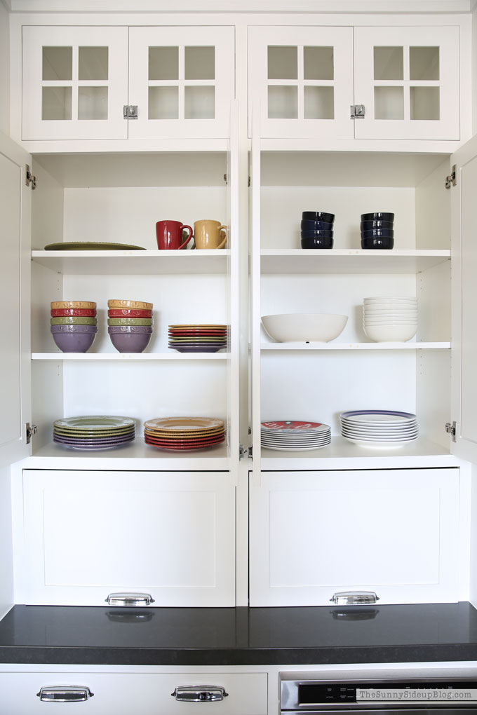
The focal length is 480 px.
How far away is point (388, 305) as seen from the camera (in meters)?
1.56

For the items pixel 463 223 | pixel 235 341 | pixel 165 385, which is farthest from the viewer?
pixel 165 385

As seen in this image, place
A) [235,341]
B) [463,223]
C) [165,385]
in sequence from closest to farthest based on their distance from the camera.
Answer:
[235,341]
[463,223]
[165,385]

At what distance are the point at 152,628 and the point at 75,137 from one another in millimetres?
1469

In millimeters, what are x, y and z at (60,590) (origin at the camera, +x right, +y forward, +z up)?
(-543, 1467, -712)

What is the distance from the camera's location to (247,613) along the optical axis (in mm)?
1425

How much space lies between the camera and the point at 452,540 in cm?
148

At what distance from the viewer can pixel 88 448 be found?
154 centimetres

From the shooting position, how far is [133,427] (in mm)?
1652

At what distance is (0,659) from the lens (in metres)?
1.27

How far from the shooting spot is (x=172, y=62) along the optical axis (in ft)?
4.90

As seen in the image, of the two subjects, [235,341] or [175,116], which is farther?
[175,116]

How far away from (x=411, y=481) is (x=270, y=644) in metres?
0.62

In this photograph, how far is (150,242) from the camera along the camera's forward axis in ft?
6.07

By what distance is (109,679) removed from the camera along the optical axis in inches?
50.9

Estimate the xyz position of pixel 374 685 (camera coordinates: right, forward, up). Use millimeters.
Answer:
(367, 1292, -883)

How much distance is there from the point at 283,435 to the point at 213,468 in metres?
0.25

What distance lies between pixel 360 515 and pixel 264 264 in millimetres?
874

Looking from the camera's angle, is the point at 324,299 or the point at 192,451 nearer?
the point at 192,451

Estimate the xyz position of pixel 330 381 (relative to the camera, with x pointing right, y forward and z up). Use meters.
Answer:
(0.36, 1.85, -0.09)

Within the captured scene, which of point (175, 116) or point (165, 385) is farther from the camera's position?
point (165, 385)

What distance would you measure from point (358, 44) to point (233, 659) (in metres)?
1.81

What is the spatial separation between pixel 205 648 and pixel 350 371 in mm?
1056
